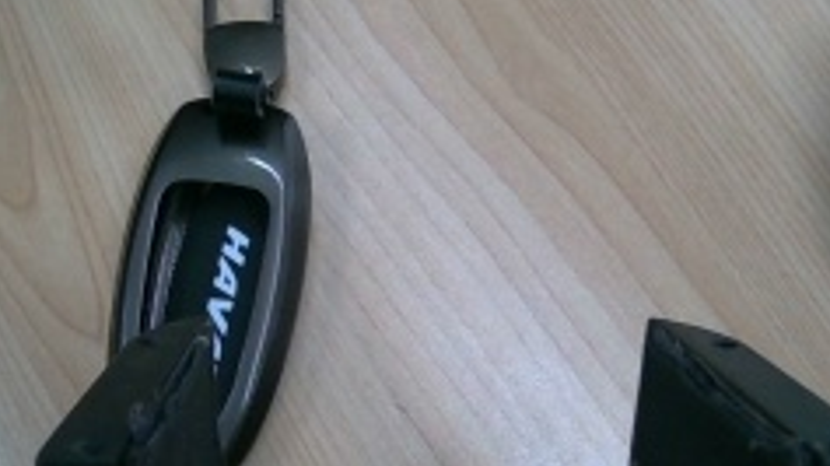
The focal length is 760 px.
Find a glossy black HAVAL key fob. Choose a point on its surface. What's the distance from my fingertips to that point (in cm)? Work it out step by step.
Where the fingertips would meet: pixel (423, 373), depth ≈ 11.2 cm
Glossy black HAVAL key fob: pixel (218, 233), depth ≈ 17.1 cm
Ahead = object depth - fingertip depth = 17.1 - 11.2 = 5.9 cm
Right of the fingertips ≈ -4.1 cm
Down from the fingertips ≈ -2.8 cm
Distance = sqrt(ahead^2 + right^2 + down^2) = sqrt(5.9^2 + (-4.1)^2 + (-2.8)^2) = 7.7 cm
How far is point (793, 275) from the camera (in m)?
0.183
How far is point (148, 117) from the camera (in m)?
0.196
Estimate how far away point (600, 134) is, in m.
0.193
